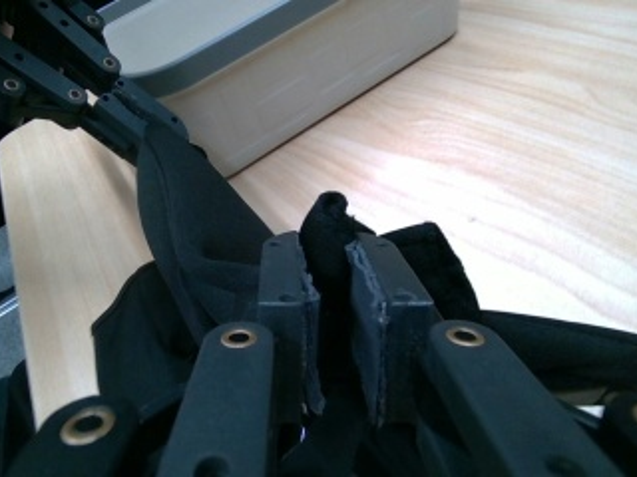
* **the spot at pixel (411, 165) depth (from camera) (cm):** 26
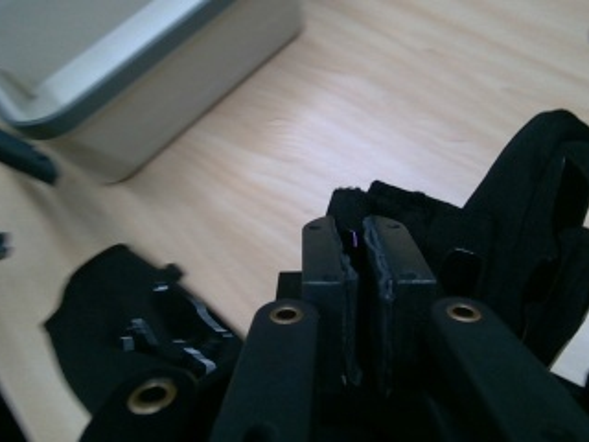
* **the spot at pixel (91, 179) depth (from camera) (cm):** 36
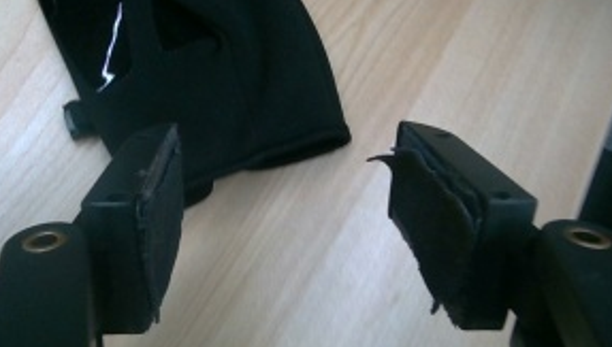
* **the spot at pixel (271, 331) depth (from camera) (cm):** 16
